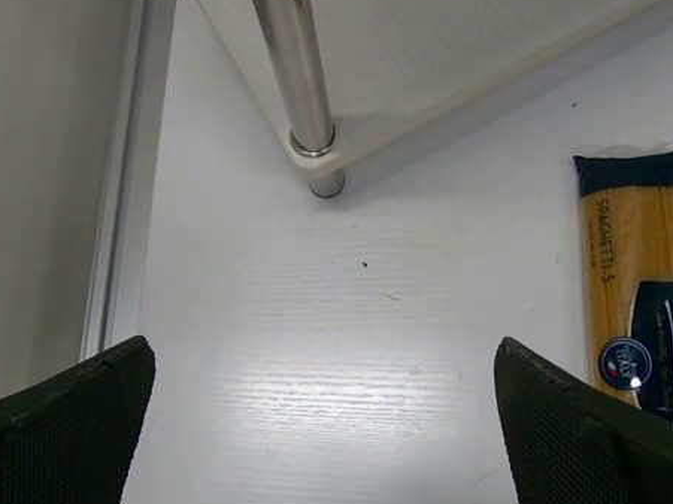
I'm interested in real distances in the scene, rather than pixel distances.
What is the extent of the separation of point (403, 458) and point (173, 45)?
14.07 inches

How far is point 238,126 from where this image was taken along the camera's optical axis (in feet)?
1.461

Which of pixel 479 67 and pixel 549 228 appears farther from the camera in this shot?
pixel 549 228

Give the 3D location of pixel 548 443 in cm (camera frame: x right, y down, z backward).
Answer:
(3.7, 3.4, -10.1)

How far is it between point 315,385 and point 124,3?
36.7 cm

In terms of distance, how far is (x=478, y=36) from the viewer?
0.375 meters

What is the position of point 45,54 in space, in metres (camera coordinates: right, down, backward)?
(-0.215, -0.146, -0.440)

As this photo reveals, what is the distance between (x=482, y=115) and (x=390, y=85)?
98 mm

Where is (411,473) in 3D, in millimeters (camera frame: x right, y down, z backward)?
(46, 137, -355)

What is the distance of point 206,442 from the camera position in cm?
37.1

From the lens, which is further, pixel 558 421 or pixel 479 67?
pixel 479 67

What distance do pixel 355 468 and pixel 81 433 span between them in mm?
274

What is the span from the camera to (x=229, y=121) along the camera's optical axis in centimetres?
44.7

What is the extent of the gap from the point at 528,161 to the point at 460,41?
10.0cm

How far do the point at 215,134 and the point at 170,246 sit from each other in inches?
3.62

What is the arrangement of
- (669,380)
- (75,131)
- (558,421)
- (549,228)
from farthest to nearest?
(75,131), (549,228), (669,380), (558,421)

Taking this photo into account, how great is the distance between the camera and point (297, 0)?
24.7 cm

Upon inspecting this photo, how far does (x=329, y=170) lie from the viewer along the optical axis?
363 millimetres

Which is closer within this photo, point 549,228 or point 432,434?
point 432,434

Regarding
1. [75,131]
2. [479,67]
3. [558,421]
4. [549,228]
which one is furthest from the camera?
[75,131]

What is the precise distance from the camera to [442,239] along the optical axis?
15.87 inches

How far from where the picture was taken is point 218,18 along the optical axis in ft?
1.294

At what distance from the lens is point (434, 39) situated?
37.6cm
